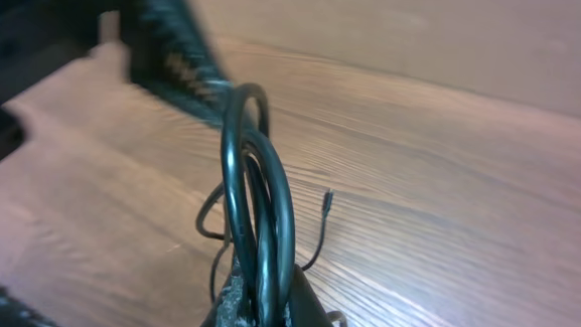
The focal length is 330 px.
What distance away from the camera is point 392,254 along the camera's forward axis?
0.41 metres

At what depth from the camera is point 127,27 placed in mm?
136

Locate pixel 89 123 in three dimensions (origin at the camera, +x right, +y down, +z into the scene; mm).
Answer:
(-408, -82, 644)

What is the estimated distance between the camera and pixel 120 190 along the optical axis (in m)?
0.53

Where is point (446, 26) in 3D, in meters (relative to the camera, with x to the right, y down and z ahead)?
(0.238, -0.210, 0.503)

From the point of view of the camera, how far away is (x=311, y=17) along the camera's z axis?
2.015 ft

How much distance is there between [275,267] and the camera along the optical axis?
73 millimetres

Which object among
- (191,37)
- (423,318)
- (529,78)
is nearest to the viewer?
(191,37)

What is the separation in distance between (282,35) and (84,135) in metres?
0.45

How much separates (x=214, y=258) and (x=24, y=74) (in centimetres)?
36.0

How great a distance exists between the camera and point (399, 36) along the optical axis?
55.4 centimetres

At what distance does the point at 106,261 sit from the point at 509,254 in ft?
1.73

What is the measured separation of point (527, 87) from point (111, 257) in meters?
0.67

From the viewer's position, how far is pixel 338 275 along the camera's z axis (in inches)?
15.98

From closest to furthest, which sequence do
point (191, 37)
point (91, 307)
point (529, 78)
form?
point (191, 37) → point (91, 307) → point (529, 78)

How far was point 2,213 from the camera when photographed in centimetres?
53.1

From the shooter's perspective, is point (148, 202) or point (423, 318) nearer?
point (423, 318)

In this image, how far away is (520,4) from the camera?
0.43 meters

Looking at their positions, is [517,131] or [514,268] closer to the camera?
[514,268]

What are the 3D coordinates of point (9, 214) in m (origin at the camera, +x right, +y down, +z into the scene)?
(-0.471, 0.086, 0.528)

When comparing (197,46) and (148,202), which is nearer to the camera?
(197,46)

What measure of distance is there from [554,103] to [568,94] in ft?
0.07

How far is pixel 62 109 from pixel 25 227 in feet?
0.96
